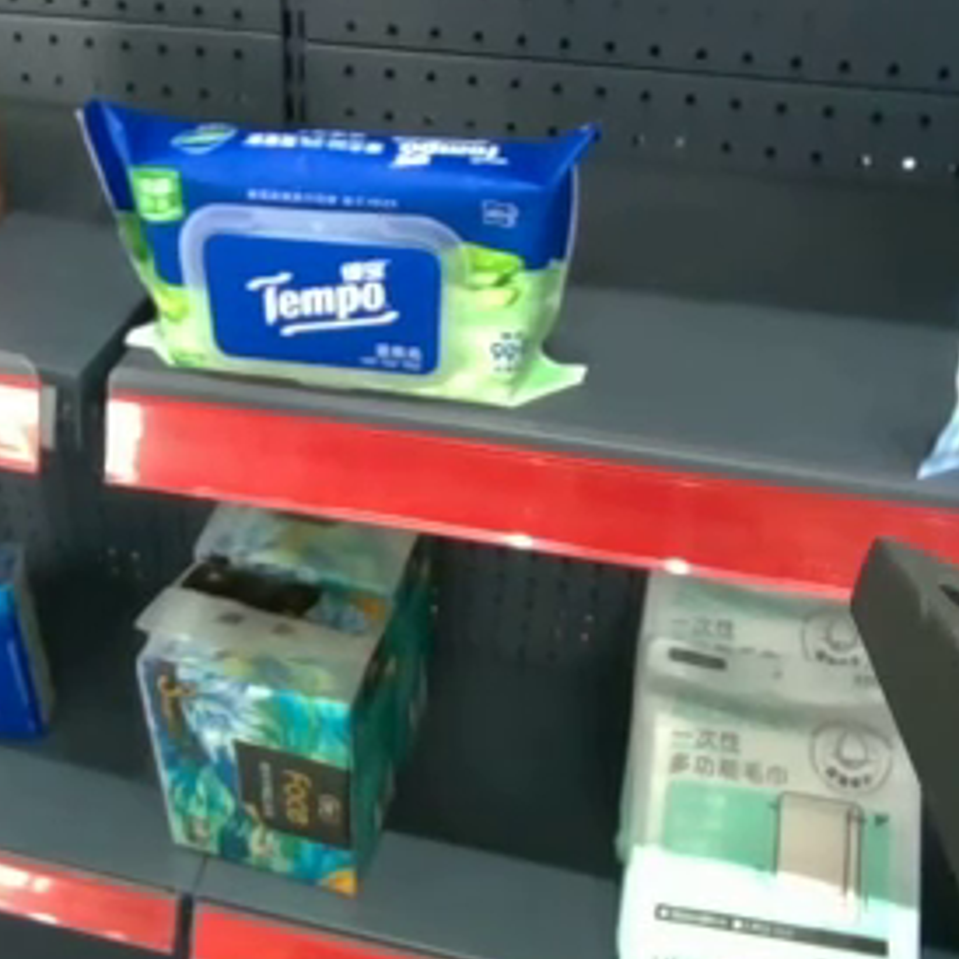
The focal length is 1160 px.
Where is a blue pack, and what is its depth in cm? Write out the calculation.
Pixel: (348, 253)
Endpoints: (324, 383), (338, 132)
Span in pixels = sqrt((338 - 324)^2 + (383 - 132)^2) = 251 px
Real span: about 9.6 cm
Depth = focal length * real span / span in pixels = 1160 * 9.6 / 251 = 44.4 cm
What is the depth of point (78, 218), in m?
0.60
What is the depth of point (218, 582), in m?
0.69
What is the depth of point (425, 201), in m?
0.42
